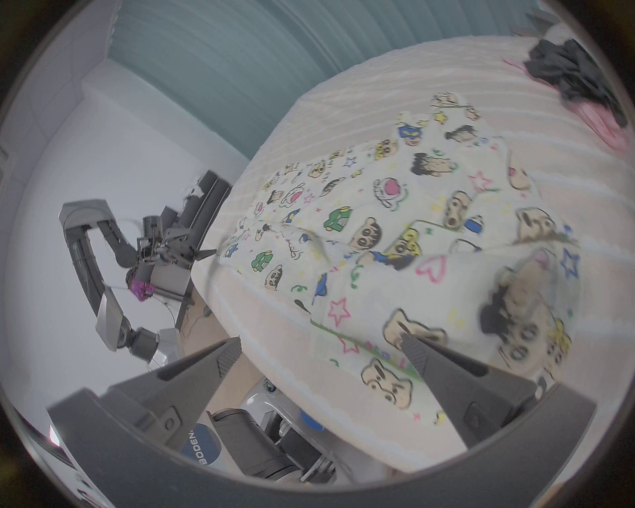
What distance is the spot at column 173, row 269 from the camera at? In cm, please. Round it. 174 centimetres from the camera.
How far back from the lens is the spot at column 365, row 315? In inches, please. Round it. Somewhere near 6 inches.
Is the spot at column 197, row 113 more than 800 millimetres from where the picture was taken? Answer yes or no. Yes.
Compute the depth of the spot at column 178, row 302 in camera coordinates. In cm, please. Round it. It's about 178 centimetres away.
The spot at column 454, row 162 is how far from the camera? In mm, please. The spot at column 454, row 162 sits about 145 millimetres away.
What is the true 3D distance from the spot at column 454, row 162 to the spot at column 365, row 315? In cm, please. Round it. About 19 centimetres, straight-line.
